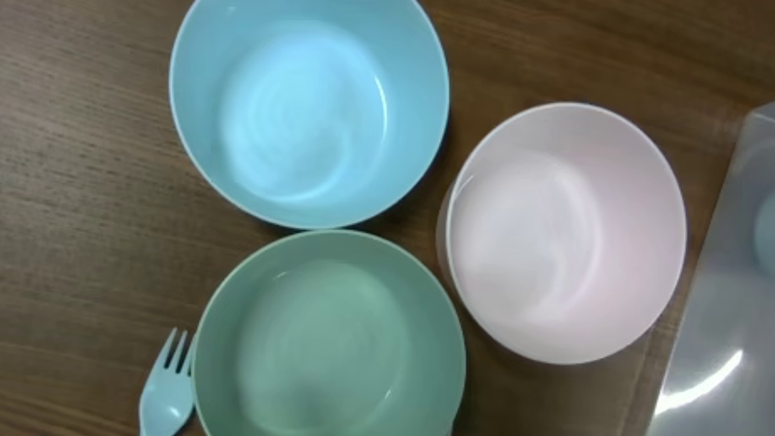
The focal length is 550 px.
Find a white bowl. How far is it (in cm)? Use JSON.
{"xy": [561, 235], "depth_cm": 29.5}
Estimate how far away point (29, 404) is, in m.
0.262
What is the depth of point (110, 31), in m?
0.264
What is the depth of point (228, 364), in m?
0.266
